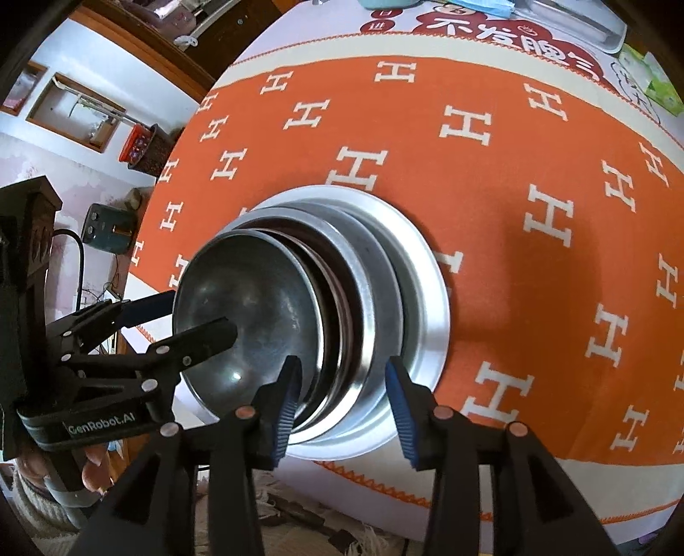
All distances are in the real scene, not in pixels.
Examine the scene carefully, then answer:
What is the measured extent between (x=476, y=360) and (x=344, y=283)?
116 millimetres

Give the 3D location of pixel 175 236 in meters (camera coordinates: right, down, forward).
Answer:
(-0.227, -0.079, 0.296)

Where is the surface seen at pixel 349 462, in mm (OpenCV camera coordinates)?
(5, 142, 188)

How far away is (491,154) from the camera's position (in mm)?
175

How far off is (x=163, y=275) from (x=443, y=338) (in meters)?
0.344

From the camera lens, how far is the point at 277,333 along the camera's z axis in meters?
0.139

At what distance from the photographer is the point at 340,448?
17.5 cm

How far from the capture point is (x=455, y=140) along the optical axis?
0.187 m

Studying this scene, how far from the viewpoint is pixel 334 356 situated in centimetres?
11.4

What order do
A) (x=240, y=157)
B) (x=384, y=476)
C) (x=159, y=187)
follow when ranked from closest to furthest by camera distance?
(x=384, y=476) → (x=240, y=157) → (x=159, y=187)

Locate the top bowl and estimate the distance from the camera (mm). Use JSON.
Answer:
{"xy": [248, 308], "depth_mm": 143}

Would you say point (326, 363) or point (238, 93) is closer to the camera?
point (326, 363)

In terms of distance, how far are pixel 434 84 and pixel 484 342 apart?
26.0 cm

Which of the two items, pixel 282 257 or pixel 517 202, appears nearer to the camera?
pixel 282 257

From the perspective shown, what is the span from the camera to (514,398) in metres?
0.153

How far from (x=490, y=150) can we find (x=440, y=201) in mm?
74

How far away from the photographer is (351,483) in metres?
0.185

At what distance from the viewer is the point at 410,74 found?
0.207 metres
